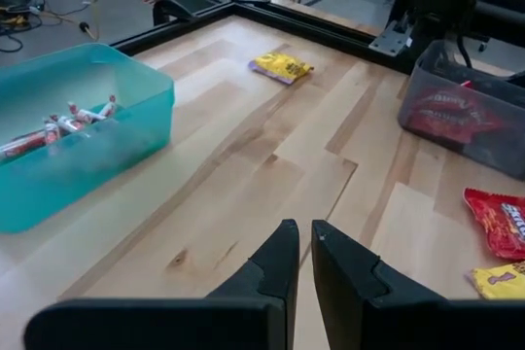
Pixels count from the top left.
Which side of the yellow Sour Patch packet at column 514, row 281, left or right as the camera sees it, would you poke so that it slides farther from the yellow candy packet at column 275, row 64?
Left
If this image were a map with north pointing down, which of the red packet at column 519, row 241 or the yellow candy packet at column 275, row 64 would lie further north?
The red packet
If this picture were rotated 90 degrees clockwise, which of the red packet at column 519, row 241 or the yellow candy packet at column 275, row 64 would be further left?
The red packet
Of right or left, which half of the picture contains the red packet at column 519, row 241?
Right
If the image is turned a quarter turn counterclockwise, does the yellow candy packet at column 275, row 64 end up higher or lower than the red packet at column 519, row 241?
Lower
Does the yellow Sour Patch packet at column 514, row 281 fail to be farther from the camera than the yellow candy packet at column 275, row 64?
Yes
